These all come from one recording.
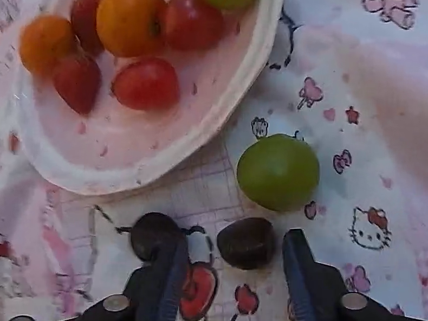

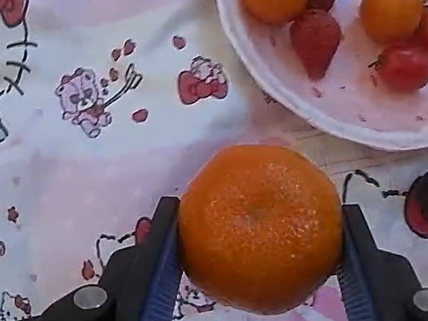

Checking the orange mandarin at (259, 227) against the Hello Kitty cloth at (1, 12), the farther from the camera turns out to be the Hello Kitty cloth.
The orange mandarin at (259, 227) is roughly 1.5in across.
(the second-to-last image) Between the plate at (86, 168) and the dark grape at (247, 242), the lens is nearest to the dark grape.
